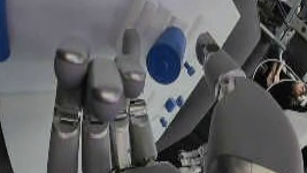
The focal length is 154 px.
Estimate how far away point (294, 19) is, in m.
0.883
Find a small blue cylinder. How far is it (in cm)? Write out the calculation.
Pixel: (164, 53)
Edges: (150, 49), (182, 60)
Size in pixels = sqrt((182 - 150)^2 + (60 - 49)^2) = 34 px
True size: about 3.0 cm
Distance = focal length * true size / size in pixels = 154 * 3.0 / 34 = 13.6 cm
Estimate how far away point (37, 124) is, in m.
0.142
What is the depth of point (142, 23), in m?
0.149
